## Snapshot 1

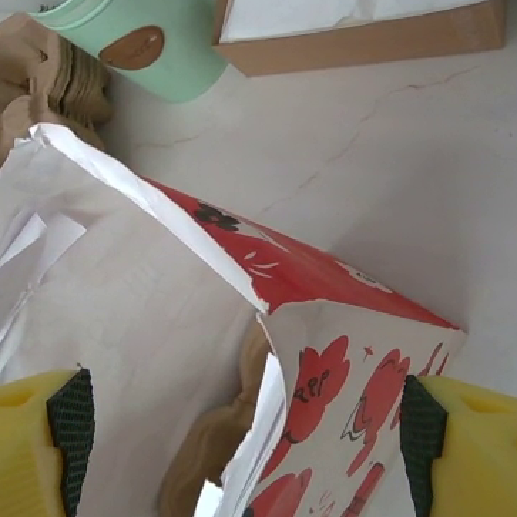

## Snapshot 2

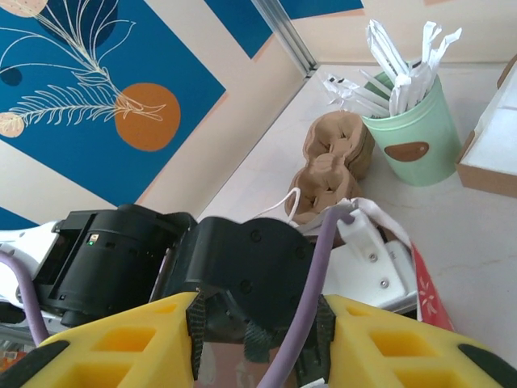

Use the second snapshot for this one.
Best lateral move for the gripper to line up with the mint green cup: right.
